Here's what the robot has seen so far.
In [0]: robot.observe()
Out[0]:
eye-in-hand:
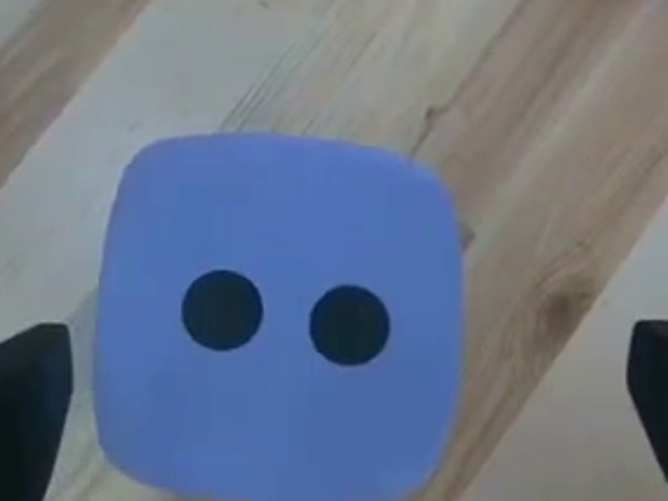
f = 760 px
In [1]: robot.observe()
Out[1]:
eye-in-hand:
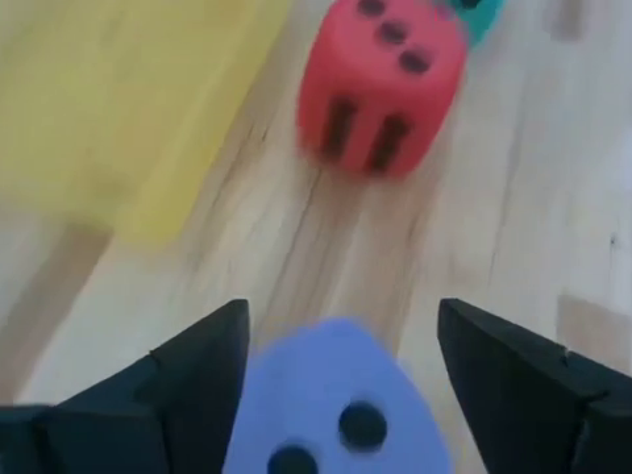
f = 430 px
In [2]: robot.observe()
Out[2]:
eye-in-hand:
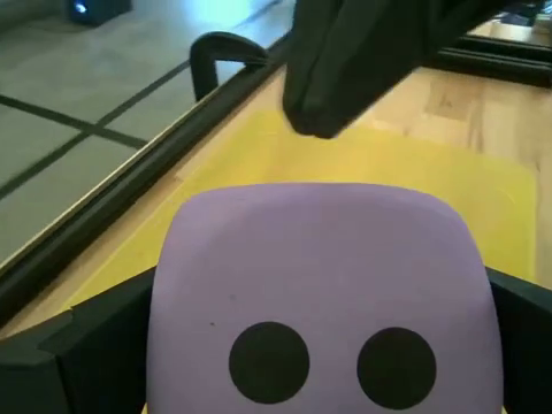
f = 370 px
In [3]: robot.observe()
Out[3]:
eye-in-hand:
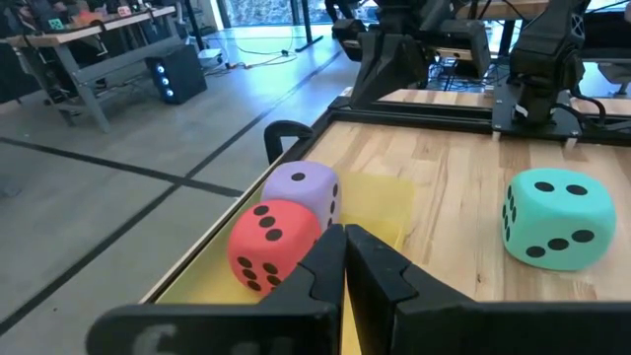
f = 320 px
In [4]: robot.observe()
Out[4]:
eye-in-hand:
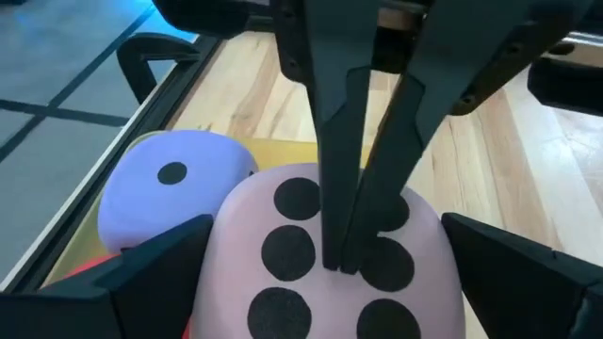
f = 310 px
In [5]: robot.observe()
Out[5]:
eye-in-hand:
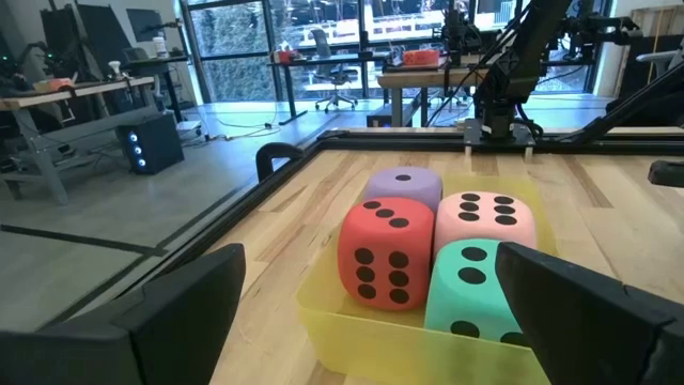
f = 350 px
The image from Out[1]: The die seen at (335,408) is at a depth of 14.4 centimeters.
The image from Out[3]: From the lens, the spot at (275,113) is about 290.4 centimeters away.
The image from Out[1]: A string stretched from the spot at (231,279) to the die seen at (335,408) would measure 11.8 centimeters.
